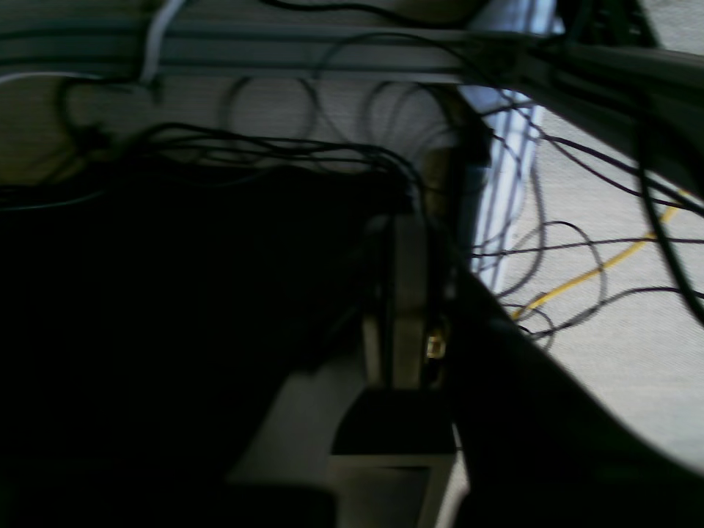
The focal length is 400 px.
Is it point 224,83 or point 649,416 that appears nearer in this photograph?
point 224,83

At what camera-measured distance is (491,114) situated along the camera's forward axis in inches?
21.77

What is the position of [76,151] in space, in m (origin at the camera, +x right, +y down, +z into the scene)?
(-0.430, -0.178, 0.686)

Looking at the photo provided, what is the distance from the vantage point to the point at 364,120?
595mm

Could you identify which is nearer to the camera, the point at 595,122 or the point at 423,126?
the point at 595,122

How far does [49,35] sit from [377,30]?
404 mm

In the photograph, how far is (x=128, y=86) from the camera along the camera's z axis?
0.62 metres

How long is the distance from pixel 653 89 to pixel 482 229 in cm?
40.7

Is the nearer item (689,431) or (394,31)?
(394,31)

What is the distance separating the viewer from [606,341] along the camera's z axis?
0.88m

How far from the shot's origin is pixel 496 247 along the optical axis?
65.5 cm

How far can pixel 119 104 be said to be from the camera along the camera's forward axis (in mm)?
637

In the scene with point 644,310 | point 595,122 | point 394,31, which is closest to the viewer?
point 595,122

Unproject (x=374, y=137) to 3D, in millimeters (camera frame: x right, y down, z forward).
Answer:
(36, -192, 606)

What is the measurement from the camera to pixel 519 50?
48.3cm

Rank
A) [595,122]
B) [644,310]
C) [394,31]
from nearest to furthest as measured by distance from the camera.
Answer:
[595,122] → [394,31] → [644,310]

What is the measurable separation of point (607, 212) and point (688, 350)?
0.47 meters

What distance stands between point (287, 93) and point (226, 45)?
95mm

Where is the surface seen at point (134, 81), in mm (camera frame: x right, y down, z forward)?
(-281, -238, 561)

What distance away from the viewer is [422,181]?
63.1 centimetres

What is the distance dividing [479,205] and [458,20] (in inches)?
10.29

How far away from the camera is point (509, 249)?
2.152ft

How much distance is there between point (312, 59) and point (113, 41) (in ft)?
0.81
